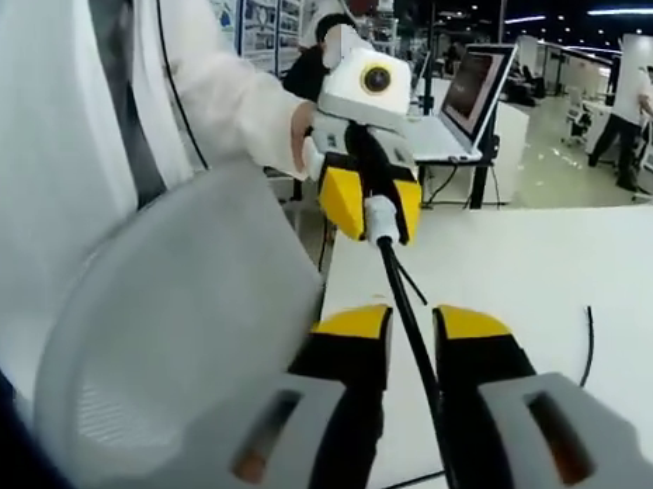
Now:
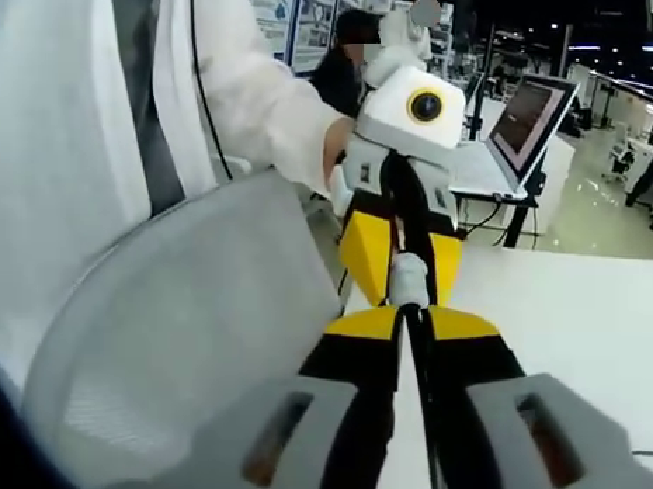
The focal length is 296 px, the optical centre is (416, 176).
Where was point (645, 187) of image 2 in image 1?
[605, 146]
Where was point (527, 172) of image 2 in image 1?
[478, 133]
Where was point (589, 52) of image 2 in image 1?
[535, 22]
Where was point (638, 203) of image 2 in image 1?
[601, 162]
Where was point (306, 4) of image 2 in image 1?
[250, 9]
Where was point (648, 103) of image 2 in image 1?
[600, 66]
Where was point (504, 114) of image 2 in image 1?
[452, 86]
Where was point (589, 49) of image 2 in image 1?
[534, 20]
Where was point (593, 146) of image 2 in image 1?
[549, 113]
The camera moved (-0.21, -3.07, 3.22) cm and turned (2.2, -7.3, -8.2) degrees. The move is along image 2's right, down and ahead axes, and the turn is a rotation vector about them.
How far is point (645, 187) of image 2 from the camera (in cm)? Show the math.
In image 1: (605, 146)
Lens distortion: too large to triangulate
Depth by eye ≈ 281.7 cm
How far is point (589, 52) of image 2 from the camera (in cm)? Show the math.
In image 1: (535, 22)
Lens distortion: too large to triangulate
Depth by eye ≈ 455.1 cm
